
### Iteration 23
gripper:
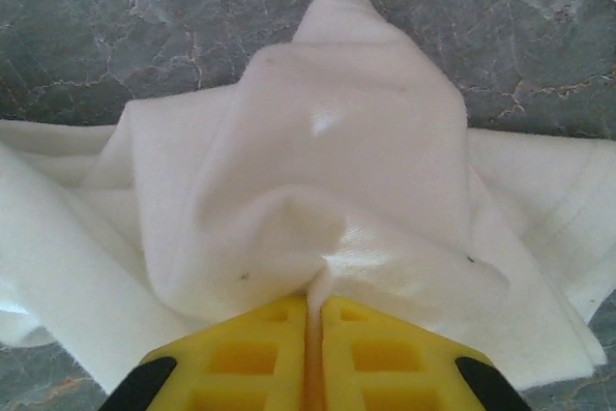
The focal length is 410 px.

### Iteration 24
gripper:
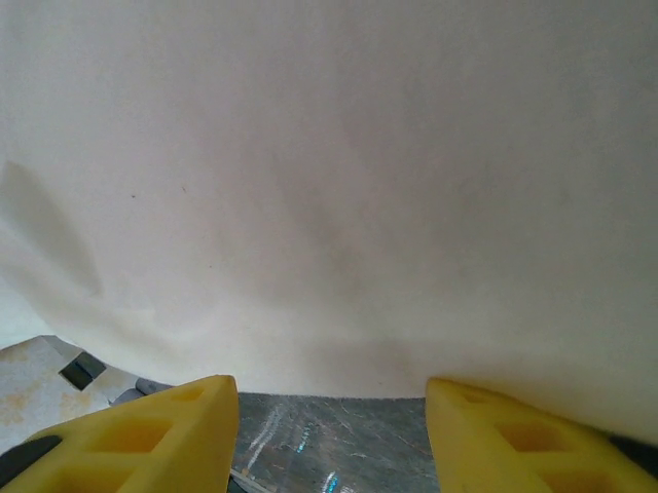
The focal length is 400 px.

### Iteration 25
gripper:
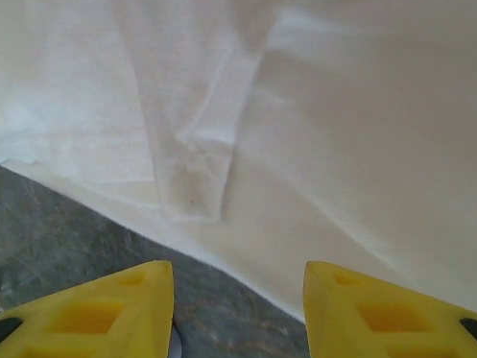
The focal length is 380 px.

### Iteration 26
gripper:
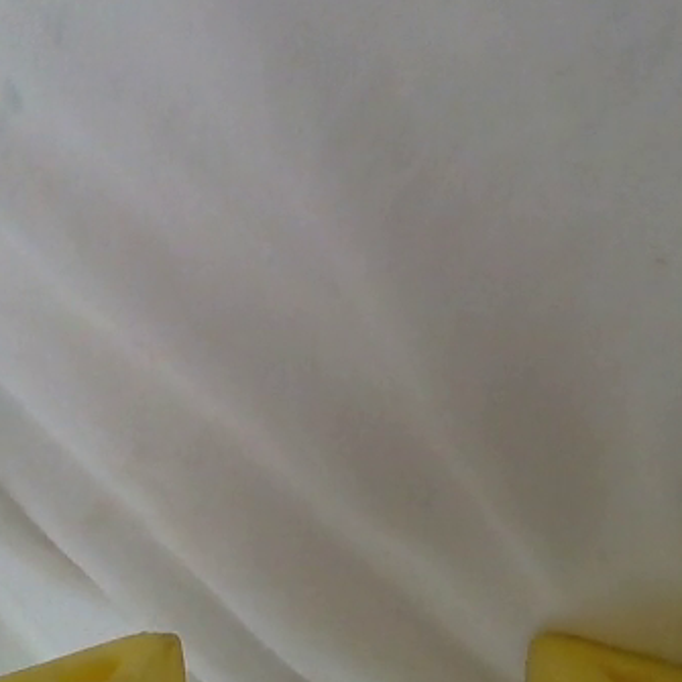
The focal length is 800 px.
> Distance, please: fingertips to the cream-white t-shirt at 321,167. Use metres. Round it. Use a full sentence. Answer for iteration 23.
The cream-white t-shirt at 321,167 is located 0.03 m from the end effector's fingertips.
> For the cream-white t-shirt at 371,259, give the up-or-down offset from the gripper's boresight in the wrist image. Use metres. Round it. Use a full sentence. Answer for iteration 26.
In the end effector frame, the vertical misalignment between the approach axis and the cream-white t-shirt at 371,259 is 0.05 m up.
